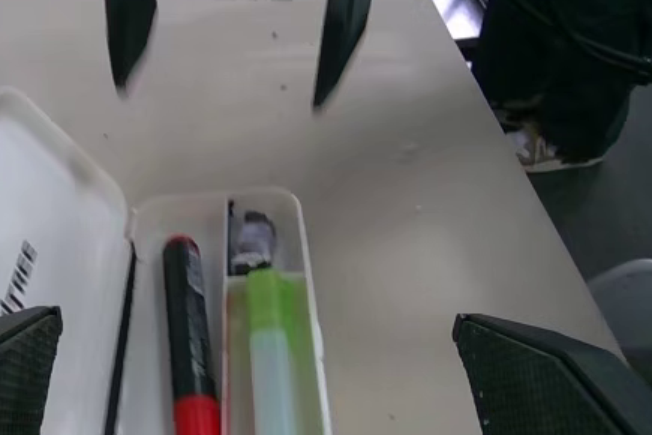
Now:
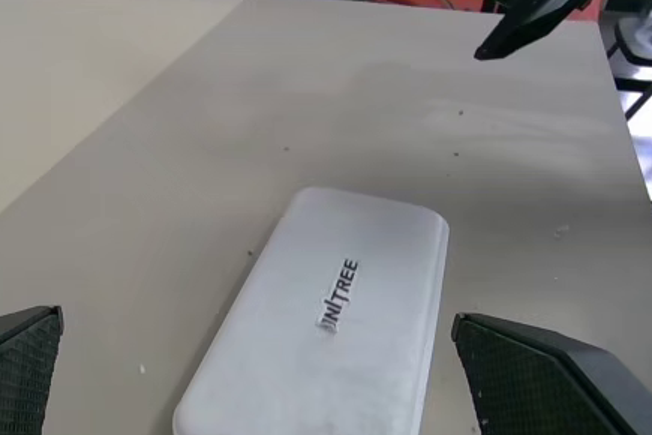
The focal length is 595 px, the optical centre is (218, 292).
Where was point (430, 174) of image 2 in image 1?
[264, 119]
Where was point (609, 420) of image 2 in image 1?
on the gripper
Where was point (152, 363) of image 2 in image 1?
out of view
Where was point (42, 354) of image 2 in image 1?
on the gripper
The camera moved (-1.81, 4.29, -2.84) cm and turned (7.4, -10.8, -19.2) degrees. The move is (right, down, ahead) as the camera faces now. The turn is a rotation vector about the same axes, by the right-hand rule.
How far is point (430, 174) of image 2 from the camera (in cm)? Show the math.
In image 1: (264, 119)
Lens distortion: small
With the camera's turn undone = (264, 119) rotated by (-7.4, 10.8, 19.2) degrees = (418, 237)
Shift in y = 237 - 174 = 63 px
Pixels from centre = 237 - 292 = -55 px
Depth = (focal length · move down - pixels from centre · move ahead) / shift = (595 · 4.29 - (-55) · (-2.84)) / 63 = (2552.55 - 156.2) / 63 = 2396.35 / 63 = 38.0 cm
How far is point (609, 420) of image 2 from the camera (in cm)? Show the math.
In image 1: it moves with the camera, so can't triangulate
Estimated depth ≈ 6.5 cm
